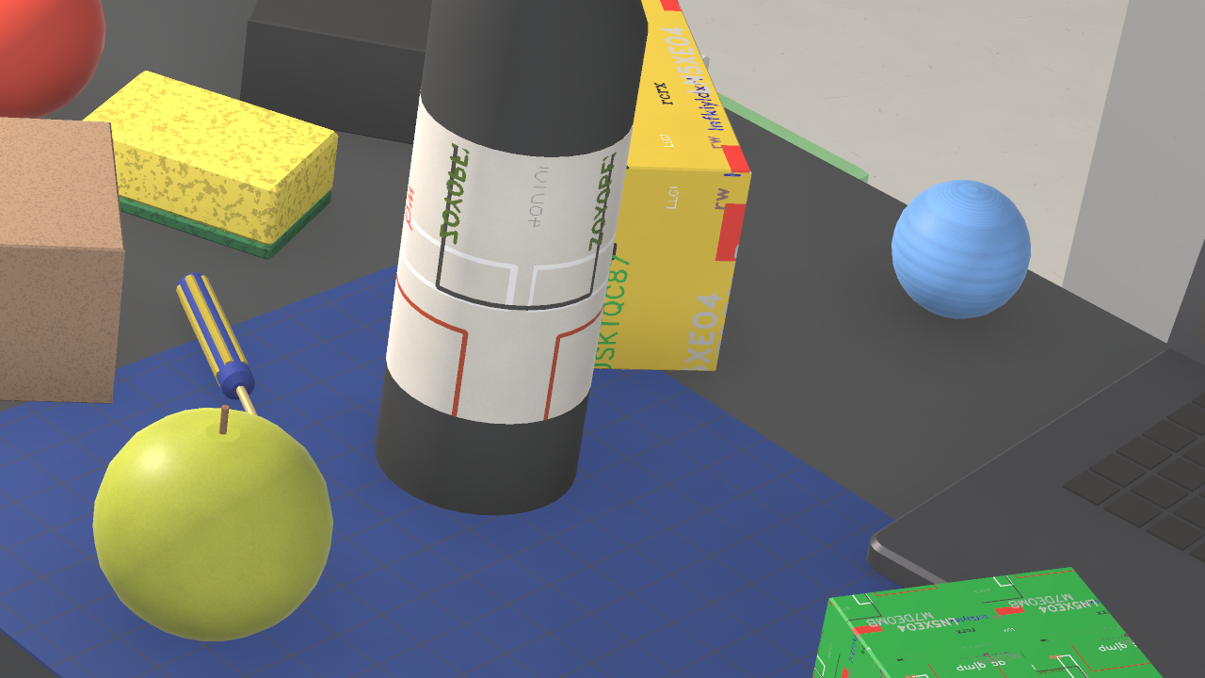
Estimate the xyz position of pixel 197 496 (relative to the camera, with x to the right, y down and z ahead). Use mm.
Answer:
(-134, 52, 1242)

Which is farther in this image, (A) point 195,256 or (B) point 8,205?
(A) point 195,256

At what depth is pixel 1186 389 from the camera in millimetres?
1498

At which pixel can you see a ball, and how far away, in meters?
(961,249), 1.512 meters

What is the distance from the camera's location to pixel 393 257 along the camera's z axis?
60.12 inches

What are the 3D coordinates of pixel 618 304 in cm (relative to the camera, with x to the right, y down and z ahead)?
(0.6, -1.3, 145.7)

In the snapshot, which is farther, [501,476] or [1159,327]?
[1159,327]

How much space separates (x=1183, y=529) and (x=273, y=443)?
1.180ft

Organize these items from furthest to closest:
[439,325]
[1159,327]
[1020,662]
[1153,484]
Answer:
[1159,327] > [1153,484] > [439,325] > [1020,662]

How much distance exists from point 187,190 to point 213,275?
3.9 centimetres

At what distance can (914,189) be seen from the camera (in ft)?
11.819

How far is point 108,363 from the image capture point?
1.393m

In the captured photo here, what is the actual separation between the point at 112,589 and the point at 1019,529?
33.7 centimetres

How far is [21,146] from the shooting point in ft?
4.666

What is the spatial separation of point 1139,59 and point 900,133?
76.6 centimetres

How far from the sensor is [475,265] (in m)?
1.322

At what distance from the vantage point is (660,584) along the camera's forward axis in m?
1.353

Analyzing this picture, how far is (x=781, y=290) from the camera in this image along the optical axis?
5.079 feet
